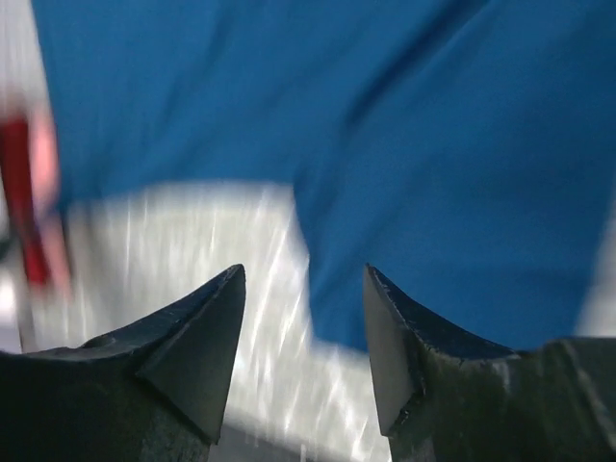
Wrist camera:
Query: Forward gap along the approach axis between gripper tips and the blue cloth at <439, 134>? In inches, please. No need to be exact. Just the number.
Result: 4
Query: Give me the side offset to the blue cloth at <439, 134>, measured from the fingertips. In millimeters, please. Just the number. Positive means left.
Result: -75
